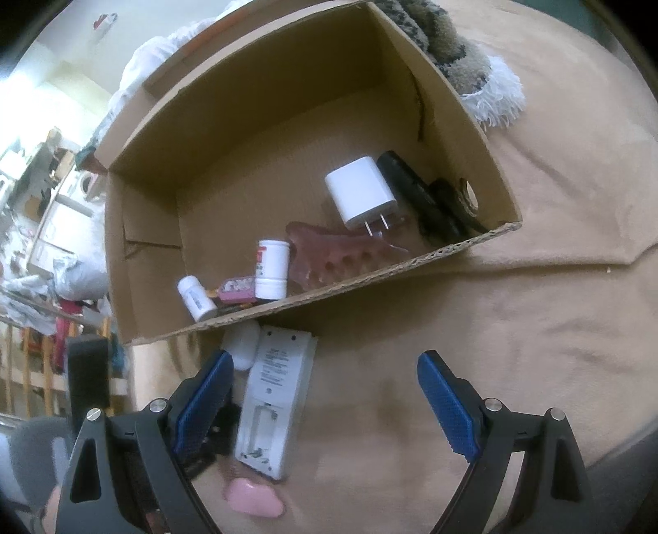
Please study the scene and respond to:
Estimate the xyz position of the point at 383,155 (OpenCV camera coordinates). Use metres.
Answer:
(0.043, -0.099, 0.173)

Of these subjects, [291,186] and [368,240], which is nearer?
[368,240]

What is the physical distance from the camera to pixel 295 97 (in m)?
0.186

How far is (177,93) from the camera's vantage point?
5.16 inches

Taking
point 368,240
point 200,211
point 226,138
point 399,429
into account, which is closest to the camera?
point 399,429

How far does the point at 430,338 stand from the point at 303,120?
0.225 metres

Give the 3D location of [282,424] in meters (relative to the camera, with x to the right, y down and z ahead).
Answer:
(-0.034, 0.105, 0.166)

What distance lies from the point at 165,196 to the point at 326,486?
339 mm

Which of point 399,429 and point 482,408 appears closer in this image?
point 482,408

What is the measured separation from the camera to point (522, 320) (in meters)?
0.134

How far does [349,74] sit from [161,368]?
37.7cm

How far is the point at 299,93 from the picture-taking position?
0.597 ft

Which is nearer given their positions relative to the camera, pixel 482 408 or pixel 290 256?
pixel 482 408

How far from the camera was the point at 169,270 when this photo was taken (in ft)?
0.769

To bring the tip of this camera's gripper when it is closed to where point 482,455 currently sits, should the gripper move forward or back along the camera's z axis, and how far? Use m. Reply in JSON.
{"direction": "back", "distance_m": 0.083}

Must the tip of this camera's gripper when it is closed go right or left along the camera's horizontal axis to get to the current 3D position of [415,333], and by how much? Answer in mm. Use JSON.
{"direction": "right", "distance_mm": 59}

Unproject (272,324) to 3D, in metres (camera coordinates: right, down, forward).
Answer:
(-0.046, 0.033, 0.206)

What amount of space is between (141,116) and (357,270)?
0.345 metres

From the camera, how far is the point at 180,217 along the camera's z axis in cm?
26.1

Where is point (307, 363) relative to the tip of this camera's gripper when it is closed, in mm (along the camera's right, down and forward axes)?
(-16, 21, 50)

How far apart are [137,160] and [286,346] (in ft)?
0.773

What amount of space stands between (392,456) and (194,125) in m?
0.316

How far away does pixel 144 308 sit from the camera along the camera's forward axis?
192 millimetres

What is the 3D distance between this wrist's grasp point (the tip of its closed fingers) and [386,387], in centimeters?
6.0

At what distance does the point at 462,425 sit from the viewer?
0.063 meters

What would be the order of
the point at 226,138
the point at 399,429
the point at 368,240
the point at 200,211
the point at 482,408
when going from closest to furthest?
1. the point at 482,408
2. the point at 399,429
3. the point at 368,240
4. the point at 226,138
5. the point at 200,211

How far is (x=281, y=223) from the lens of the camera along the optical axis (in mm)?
218
